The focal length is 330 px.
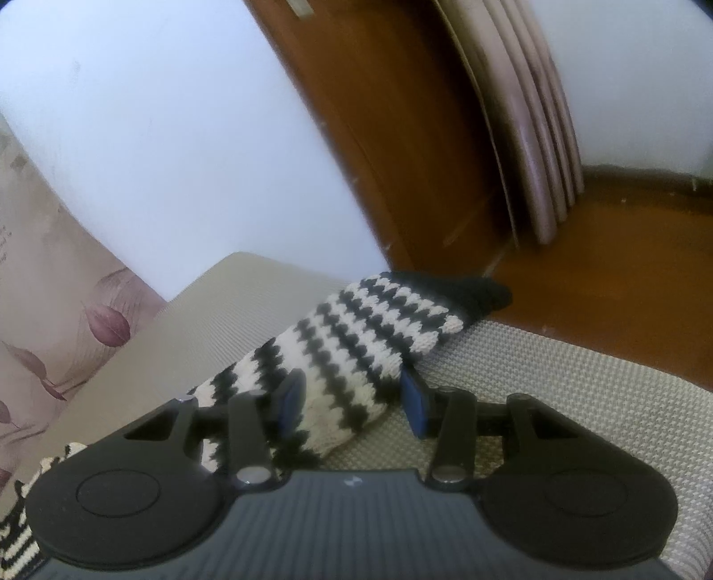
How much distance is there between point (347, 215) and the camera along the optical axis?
61.0 cm

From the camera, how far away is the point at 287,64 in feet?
1.537

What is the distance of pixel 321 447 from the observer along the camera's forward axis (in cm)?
14.8

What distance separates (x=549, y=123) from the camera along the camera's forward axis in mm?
699

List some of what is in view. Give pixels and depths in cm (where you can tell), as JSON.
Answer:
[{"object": "cushion", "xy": [579, 401]}, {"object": "wooden door", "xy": [401, 134], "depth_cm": 63.5}]

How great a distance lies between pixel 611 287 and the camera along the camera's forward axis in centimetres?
63.8

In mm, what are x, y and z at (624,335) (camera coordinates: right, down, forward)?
(567, 66, 539)

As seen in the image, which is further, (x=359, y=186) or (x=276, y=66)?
(x=359, y=186)

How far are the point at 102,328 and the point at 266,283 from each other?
0.282m

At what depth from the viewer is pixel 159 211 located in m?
0.419

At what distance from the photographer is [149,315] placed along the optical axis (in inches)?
16.97

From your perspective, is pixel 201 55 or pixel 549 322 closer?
pixel 201 55

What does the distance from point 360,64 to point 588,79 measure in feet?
2.508

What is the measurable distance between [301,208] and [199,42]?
0.364 meters

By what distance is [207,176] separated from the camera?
0.450 m

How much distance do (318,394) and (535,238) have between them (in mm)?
933

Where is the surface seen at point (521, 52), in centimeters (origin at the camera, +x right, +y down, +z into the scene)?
(41.1, -63.3, 57.9)

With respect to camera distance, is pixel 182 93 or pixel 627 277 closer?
pixel 182 93
